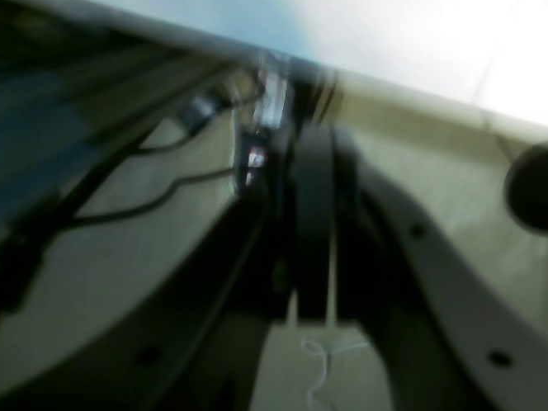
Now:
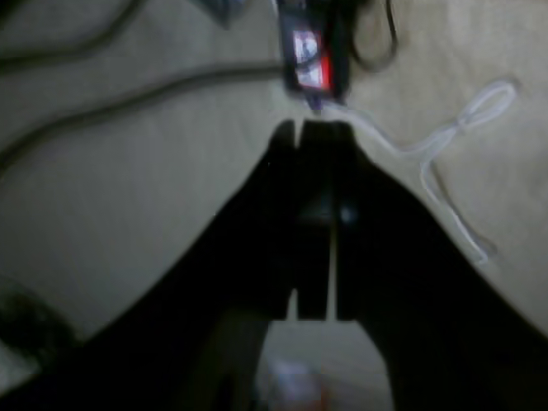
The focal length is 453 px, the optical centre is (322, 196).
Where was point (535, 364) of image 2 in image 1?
on the gripper
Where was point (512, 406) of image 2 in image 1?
on the gripper
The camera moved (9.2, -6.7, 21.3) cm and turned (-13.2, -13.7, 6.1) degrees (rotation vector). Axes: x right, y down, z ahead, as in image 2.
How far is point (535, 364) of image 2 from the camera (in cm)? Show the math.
Match in image 1: it moves with the camera, so can't triangulate
Depth ≈ 5.7 cm
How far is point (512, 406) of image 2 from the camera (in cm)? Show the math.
Match in image 1: it moves with the camera, so can't triangulate
Depth ≈ 5.0 cm
